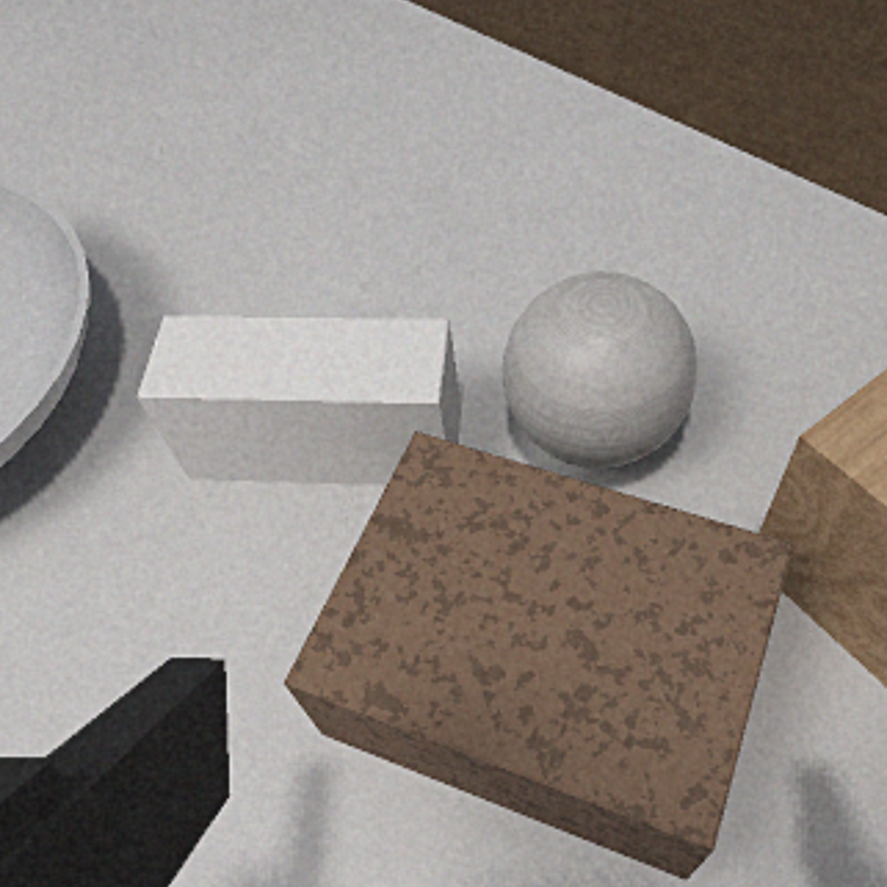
- What about the ball, within 0.07 metres of the jaw tips?
- No.
- Looking down the gripper's axis, how far ahead of the tips is the block at [299, 396] (meters)? Roughly is fine.
- ~0.11 metres.
- What offset, measured in the gripper's frame, separates the fingertips from pixel [360, 15] (meters)? Roughly is fine.
- Left by 0.07 metres, up by 0.23 metres, forward by 0.30 metres.
- Please report the up or down distance, in the wrist camera image, between the gripper's pointing line and the block at [299, 396]. Use meters. Roughly is fine.
- Up by 0.05 metres.
